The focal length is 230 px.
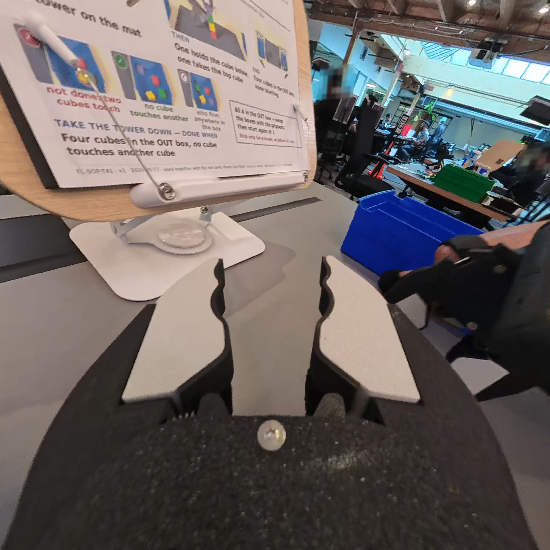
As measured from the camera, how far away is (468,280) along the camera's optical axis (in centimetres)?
15.7

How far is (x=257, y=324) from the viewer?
26.3 cm

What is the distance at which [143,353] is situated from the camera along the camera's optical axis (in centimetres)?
7.1

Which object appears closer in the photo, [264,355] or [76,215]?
[76,215]

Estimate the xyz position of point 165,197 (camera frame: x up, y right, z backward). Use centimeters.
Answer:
(5.2, -7.5, -15.7)

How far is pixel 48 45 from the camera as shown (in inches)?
4.70

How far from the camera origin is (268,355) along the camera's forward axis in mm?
237

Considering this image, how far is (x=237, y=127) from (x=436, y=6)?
26.696ft

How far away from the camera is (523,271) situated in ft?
0.384

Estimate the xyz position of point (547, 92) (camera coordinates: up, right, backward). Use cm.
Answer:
(376.1, 561.1, -474.5)

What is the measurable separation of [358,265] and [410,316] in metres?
0.254

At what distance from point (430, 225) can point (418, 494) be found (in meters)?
0.575

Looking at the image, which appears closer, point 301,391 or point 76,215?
point 76,215

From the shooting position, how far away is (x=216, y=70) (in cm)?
19.6

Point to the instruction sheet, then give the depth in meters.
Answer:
(154, 89), 0.160 meters

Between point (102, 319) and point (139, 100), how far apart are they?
185mm

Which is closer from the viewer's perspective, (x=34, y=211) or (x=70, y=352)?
(x=70, y=352)

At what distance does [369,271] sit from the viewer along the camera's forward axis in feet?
1.395
